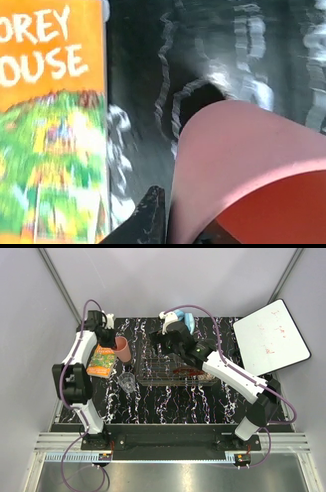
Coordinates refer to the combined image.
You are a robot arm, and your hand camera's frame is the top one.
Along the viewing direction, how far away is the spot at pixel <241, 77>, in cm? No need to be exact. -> 26 centimeters
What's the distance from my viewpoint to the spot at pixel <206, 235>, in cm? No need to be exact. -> 10 centimeters
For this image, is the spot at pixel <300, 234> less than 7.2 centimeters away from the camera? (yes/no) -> No
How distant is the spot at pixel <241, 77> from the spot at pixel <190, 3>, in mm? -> 59 millimeters
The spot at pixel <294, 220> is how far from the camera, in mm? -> 162 millimeters
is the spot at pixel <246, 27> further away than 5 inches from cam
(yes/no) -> Yes
